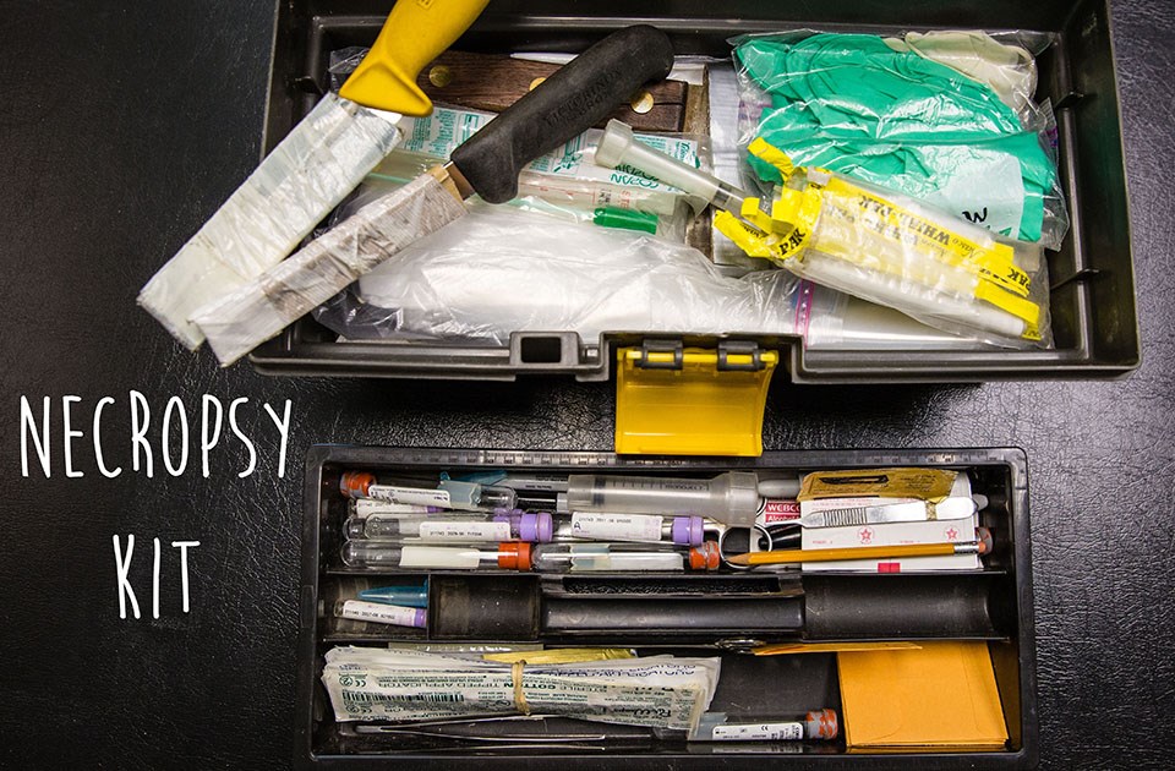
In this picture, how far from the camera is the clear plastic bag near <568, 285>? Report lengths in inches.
26 in
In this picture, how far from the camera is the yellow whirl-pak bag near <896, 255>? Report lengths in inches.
25 in
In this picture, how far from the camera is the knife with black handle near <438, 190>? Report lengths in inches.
24 in
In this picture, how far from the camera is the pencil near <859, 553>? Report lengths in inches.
27 in
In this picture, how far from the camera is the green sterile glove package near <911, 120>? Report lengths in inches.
26 in
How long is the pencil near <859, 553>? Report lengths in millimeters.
141 mm
